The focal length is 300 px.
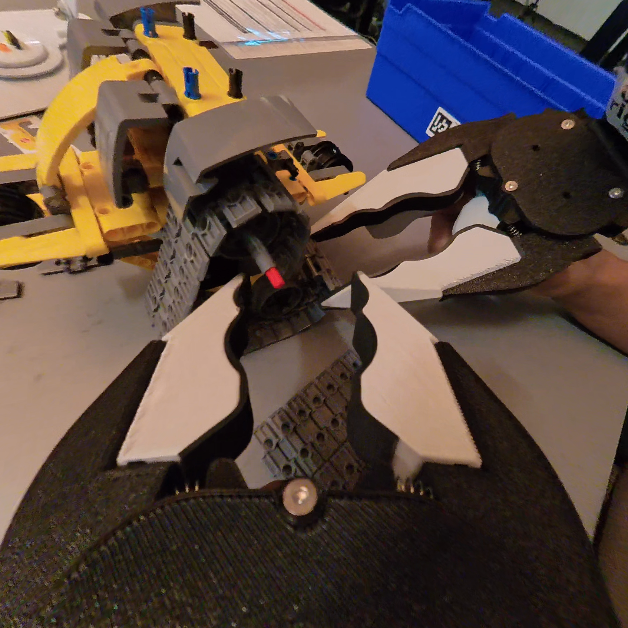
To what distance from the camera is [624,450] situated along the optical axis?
1.058 feet

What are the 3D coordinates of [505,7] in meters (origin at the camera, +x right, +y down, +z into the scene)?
(2.647, -4.257, 4.127)

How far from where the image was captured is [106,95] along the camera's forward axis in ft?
0.309

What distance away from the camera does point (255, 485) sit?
156 mm

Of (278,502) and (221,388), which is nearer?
(278,502)

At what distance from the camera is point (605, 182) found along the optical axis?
14.5 centimetres

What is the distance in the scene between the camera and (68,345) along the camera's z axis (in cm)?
16.5

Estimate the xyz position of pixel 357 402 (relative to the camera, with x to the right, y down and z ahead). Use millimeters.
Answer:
(11, 22, 75)

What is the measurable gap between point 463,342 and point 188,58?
0.800ft

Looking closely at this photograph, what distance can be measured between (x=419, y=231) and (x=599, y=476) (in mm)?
228

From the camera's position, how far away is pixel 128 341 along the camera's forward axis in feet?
0.574

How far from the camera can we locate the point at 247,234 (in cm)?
11.8

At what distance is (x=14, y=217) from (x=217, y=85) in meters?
0.099

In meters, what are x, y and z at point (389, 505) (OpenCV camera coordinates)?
(0.013, 0.032, 0.052)

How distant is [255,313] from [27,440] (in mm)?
125

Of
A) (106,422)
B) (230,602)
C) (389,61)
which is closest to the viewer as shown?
(230,602)

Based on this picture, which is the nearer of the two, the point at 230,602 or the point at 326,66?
the point at 230,602

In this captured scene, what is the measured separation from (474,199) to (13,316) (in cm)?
27.6

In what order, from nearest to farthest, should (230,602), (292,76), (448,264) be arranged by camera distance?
(230,602) → (448,264) → (292,76)

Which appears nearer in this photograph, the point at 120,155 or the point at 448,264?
the point at 120,155

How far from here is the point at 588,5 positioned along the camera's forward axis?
401.6 cm

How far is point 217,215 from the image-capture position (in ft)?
0.345

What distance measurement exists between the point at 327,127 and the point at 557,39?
594.5cm
